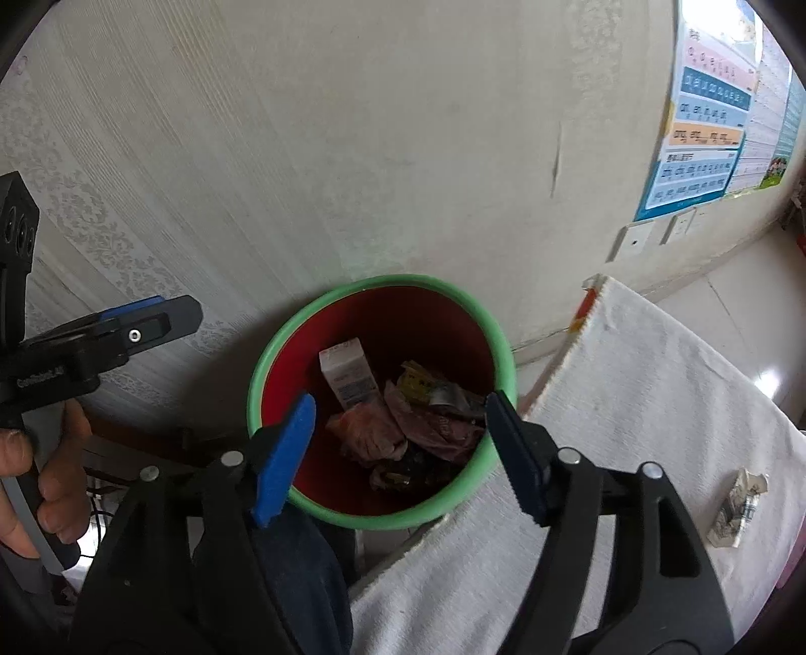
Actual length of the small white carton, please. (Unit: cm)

Roughly 7.4cm

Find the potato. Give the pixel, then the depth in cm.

I don't see a potato.

